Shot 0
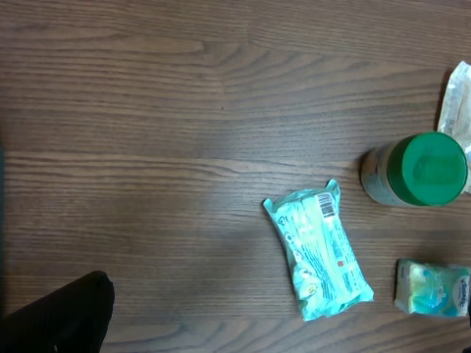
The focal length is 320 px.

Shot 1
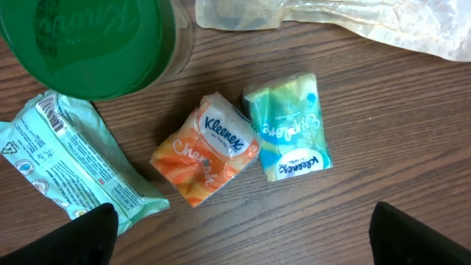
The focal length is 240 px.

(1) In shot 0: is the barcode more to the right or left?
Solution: right
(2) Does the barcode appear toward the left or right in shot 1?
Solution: left
